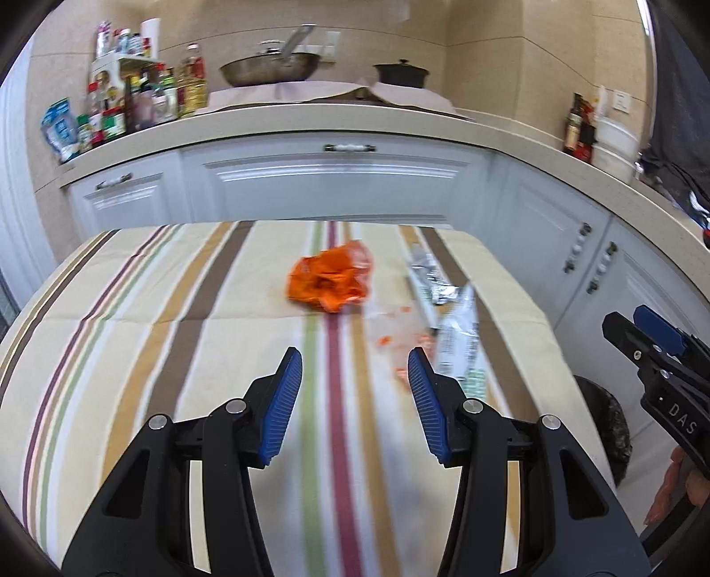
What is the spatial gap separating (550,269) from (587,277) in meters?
0.111

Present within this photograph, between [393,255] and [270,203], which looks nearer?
[393,255]

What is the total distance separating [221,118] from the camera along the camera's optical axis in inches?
17.41

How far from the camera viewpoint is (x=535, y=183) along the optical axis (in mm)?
522

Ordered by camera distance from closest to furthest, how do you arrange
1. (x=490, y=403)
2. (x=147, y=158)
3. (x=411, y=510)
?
(x=411, y=510)
(x=490, y=403)
(x=147, y=158)

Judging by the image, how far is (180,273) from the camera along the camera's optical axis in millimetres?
291

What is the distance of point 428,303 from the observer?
275 millimetres

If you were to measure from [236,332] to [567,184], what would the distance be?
0.647 meters

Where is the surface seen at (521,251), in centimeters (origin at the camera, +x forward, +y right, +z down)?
(61.4, 42.7, -9.1)

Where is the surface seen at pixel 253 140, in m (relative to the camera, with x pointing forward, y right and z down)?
(0.504, -0.223, -0.316)

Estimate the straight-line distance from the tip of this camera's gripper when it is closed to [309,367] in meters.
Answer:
0.089

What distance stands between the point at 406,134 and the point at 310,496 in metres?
0.671

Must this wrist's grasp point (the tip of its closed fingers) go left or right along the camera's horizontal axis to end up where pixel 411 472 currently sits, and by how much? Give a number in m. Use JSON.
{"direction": "right", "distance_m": 0.036}

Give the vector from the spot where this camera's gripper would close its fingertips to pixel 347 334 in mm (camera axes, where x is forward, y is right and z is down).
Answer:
(106, -7, 7)

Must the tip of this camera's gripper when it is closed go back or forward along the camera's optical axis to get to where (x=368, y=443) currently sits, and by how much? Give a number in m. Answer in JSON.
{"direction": "forward", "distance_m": 0.030}

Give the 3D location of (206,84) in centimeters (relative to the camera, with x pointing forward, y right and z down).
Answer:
(63.0, -50.3, -68.2)

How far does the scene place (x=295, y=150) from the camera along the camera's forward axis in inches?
21.36

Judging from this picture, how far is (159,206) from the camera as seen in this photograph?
0.520 m

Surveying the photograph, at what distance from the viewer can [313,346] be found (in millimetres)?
224

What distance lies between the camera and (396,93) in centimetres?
62.1

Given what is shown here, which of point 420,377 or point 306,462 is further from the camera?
point 306,462

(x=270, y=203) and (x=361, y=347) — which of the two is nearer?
(x=361, y=347)

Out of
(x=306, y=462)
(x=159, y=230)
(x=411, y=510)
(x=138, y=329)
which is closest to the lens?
(x=411, y=510)

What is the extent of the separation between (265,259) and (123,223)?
1.766 ft

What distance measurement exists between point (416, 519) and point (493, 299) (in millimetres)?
243

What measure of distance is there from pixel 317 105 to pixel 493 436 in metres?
0.603

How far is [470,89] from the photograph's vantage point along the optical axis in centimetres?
78.8
